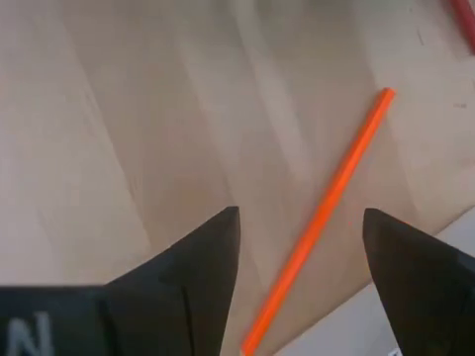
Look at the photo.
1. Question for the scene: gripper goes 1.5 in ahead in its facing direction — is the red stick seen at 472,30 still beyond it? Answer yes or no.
Yes.
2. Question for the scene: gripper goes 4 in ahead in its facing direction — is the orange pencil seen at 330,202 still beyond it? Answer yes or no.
No.
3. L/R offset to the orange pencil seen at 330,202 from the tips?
Right: 0.8 in.
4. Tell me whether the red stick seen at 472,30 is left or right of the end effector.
Right.
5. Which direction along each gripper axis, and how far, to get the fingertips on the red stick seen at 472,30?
Right: 3.8 in, then up: 2.7 in, then forward: 3.6 in.
